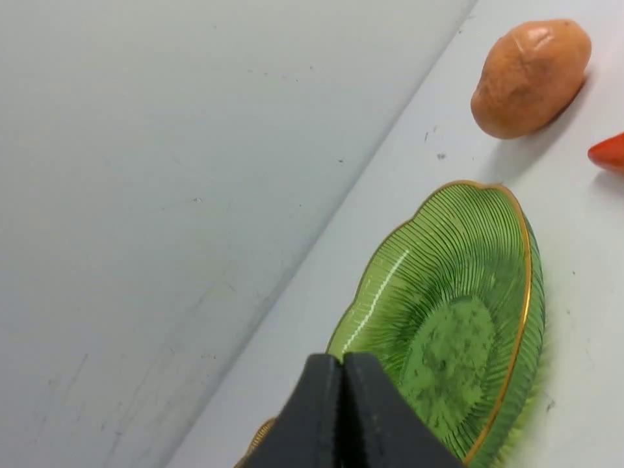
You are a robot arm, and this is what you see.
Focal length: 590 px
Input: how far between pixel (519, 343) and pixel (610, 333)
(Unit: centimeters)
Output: roughly 4.8cm
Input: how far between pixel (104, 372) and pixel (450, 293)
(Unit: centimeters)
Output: roughly 69.0cm
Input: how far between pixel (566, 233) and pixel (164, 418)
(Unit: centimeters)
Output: roughly 83.7cm
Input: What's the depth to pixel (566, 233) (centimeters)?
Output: roughly 35.6cm
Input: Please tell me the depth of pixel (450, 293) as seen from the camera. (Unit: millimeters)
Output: roughly 437mm
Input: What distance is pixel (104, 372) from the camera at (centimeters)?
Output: roughly 94.4cm
